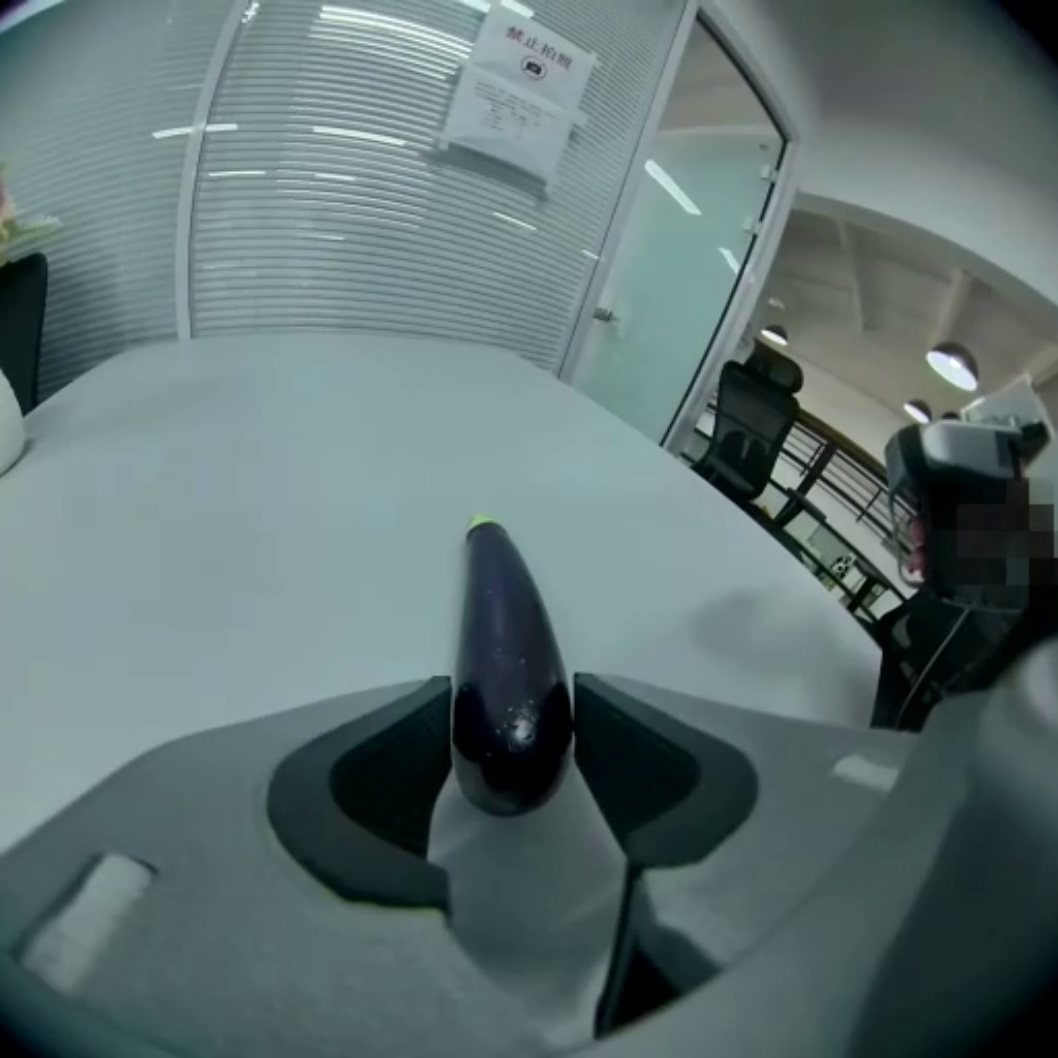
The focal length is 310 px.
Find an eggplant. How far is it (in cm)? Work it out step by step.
Pixel: (509, 658)
Edge pixels: (455, 667), (563, 667)
Size in pixels = 563 - 455 = 108 px
Real size ≈ 3.7 cm
Distance from the camera = focal length · real size / size in pixels = 310 · 3.7 / 108 = 10.6 cm
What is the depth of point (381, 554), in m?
0.182
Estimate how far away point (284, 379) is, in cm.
35.4
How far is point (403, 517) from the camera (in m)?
0.212
